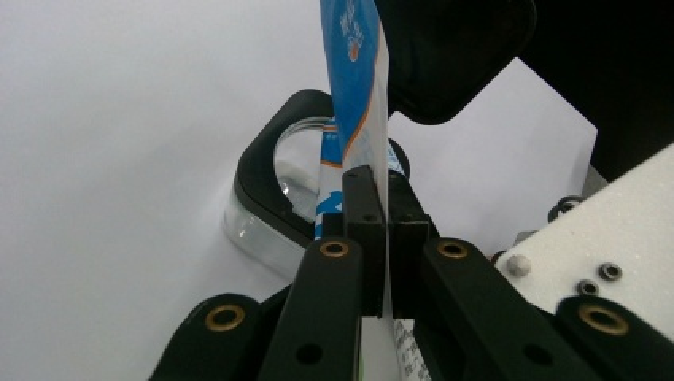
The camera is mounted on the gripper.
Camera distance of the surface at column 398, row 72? Looks like 17.0 centimetres.
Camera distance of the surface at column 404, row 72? Looks like 16.9 centimetres.
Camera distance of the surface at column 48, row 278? Looks like 17.3 centimetres.
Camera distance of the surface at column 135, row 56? Looks like 23.9 centimetres.
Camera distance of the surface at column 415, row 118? Looks like 18.3 centimetres.
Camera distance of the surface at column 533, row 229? Looks like 31.8 centimetres.
